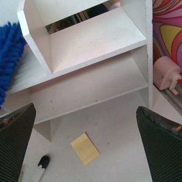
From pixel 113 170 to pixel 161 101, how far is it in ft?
0.778

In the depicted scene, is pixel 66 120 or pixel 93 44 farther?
pixel 66 120

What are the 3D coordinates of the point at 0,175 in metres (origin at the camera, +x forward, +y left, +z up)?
(0.090, 0.050, -0.047)

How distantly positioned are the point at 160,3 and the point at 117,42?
0.713 ft

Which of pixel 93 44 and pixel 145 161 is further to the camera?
pixel 145 161

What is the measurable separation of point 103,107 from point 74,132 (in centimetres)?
11.9

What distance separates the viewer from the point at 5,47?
0.301 m

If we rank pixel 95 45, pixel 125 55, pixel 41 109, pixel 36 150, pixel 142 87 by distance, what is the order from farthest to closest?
pixel 36 150
pixel 125 55
pixel 41 109
pixel 142 87
pixel 95 45

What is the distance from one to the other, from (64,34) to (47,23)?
0.152 feet

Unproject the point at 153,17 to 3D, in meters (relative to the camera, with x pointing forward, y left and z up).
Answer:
(0.483, -0.183, 0.216)

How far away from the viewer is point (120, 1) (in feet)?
1.222

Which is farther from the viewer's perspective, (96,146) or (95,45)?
(96,146)

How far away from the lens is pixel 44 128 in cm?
50.0

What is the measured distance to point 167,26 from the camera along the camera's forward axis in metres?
0.436

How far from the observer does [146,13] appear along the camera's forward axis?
257 millimetres

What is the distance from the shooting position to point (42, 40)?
0.990 ft

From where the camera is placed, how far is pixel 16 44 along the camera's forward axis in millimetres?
321

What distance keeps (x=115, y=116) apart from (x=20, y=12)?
0.367 m

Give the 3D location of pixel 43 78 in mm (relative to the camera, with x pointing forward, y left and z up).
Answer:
(310, 91, 24)

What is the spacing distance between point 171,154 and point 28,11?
0.287 meters

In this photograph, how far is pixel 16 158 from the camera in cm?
11.1

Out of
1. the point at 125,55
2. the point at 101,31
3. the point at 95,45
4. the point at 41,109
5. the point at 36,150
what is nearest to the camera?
the point at 95,45

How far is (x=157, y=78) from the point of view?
510 millimetres
